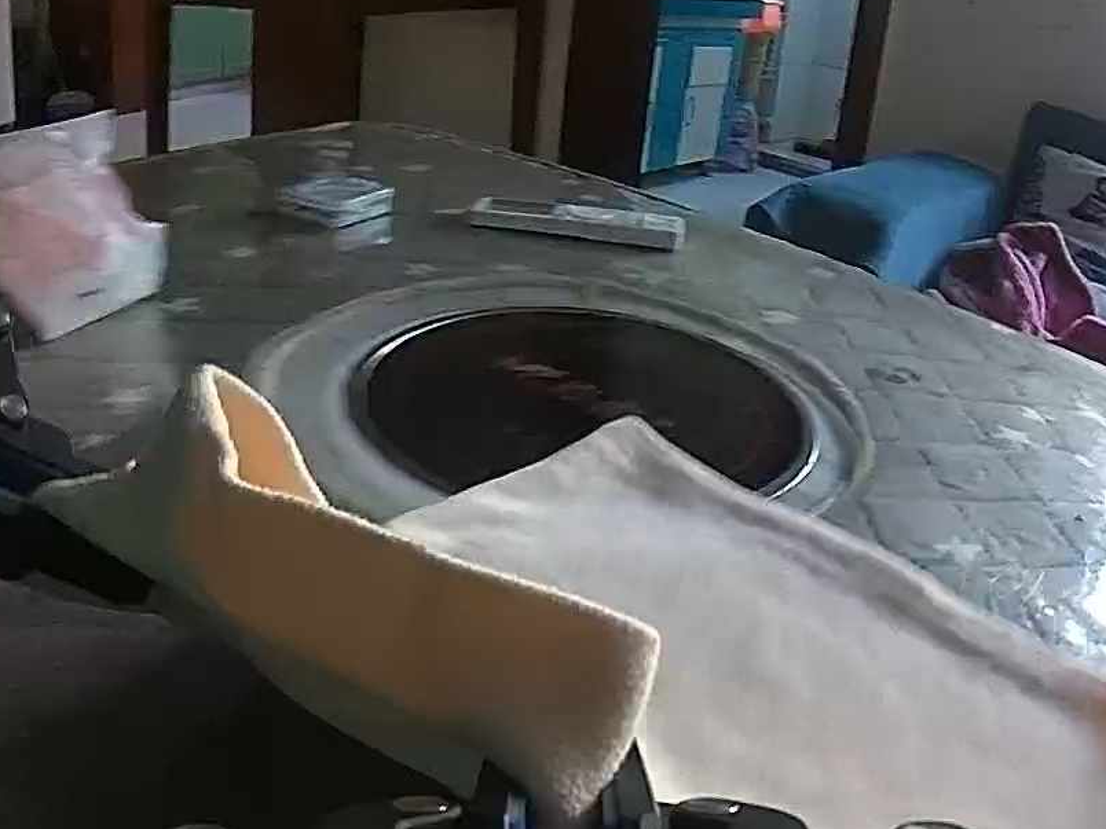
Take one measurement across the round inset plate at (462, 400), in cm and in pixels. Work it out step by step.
Actual span ≈ 23.7 cm
Opposite edges: (354, 400), (798, 401)
Apparent span = √((798 - 354)² + (401 - 400)²) = 444 px
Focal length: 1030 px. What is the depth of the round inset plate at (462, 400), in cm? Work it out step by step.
Distance = focal length × actual span / apparent span = 1030 × 23.7 / 444 = 55.0 cm
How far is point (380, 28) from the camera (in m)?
2.725
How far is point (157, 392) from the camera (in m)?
0.488
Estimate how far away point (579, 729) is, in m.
0.124
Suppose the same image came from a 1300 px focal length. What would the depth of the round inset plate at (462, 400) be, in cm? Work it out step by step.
Distance = focal length × actual span / apparent span = 1300 × 23.7 / 444 = 69.4 cm
